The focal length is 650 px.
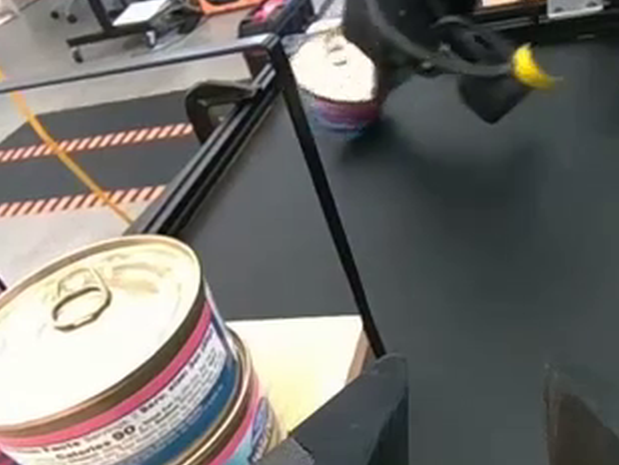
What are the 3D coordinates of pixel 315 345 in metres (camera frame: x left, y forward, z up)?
(-0.004, 0.303, -0.053)

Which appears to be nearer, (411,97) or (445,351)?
(445,351)

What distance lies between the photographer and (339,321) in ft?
1.020

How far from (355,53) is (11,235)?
2378 millimetres

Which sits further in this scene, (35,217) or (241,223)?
(35,217)

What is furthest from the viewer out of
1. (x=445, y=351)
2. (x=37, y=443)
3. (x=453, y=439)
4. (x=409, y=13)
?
(x=409, y=13)

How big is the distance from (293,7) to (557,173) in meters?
2.527

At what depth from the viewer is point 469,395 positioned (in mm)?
306

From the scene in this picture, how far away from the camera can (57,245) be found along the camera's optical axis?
2.464 meters

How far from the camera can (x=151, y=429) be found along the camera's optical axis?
0.678 ft

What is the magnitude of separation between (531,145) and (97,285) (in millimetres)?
343

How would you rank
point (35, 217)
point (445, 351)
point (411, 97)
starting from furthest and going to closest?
1. point (35, 217)
2. point (411, 97)
3. point (445, 351)

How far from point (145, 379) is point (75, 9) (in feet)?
17.055

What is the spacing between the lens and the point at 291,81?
247 mm

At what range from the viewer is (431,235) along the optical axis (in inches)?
16.63

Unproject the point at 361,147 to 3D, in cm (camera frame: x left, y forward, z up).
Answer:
(-4.6, 55.3, 7.1)

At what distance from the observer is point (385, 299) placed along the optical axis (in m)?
0.384

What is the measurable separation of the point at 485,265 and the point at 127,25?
3.930 metres

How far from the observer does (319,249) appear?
1.479ft

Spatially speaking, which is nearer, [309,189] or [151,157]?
[309,189]

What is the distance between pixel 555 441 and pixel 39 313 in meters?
0.197

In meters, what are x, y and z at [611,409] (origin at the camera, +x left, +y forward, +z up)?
(-0.038, 0.077, -0.023)

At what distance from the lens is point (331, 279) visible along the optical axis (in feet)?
1.374
